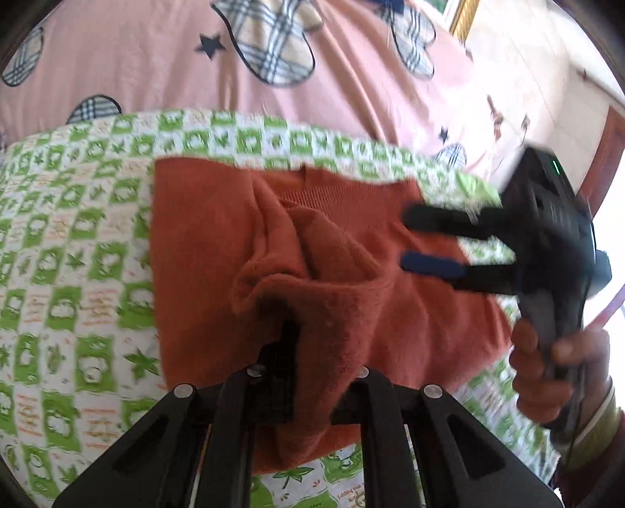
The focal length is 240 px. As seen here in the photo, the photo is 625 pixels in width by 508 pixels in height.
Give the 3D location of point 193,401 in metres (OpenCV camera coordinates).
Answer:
(-0.038, 0.046, 0.064)

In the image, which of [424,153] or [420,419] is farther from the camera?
[424,153]

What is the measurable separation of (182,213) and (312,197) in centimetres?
16.0

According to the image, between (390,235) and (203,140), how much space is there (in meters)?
0.285

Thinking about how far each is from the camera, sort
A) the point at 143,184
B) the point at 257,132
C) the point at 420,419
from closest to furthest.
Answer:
the point at 420,419, the point at 143,184, the point at 257,132

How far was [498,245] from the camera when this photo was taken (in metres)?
0.401

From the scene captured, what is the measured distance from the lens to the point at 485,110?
1.588ft

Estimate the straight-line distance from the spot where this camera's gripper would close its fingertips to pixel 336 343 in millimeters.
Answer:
53

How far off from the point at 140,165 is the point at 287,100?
0.243m

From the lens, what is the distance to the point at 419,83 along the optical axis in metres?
0.364

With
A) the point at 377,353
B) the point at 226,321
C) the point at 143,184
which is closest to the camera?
the point at 226,321

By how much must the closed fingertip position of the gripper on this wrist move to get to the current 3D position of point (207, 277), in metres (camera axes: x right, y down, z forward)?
(-0.068, -0.025, 0.024)

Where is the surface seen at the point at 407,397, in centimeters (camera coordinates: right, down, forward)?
(3.4, 4.6, 6.8)

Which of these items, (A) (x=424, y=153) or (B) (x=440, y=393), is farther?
(A) (x=424, y=153)

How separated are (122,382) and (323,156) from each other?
0.381 metres

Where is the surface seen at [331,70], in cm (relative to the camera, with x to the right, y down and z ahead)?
(4.0, -31.6, 30.3)

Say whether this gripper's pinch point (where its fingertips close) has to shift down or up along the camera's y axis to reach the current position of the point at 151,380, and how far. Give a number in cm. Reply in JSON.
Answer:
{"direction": "down", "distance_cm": 4.5}

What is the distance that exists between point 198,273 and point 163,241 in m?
0.045

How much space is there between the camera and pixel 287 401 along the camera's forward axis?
73mm

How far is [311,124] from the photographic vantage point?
0.364 metres

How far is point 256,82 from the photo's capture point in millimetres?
282

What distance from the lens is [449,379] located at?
17.2cm

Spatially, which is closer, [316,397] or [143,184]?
[316,397]

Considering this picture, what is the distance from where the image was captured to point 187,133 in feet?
0.901

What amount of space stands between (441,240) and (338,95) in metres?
0.293

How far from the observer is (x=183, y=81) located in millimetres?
243

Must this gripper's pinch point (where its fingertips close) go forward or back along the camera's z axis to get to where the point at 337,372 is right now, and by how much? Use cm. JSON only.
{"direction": "back", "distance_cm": 5.5}
